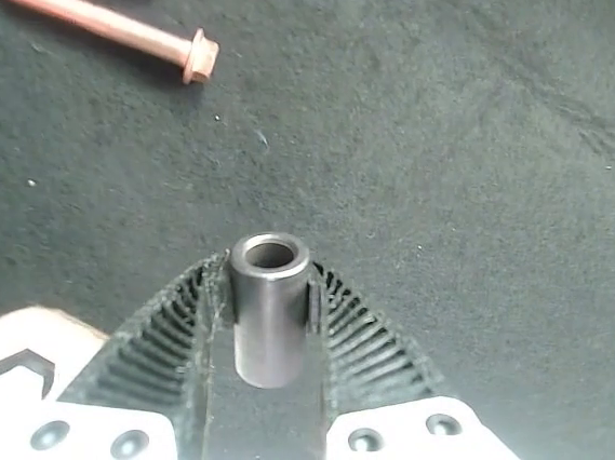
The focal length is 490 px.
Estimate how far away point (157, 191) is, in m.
0.198
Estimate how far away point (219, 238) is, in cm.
20.6
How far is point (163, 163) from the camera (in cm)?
19.8
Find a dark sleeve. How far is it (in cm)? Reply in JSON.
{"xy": [266, 320], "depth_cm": 11.9}
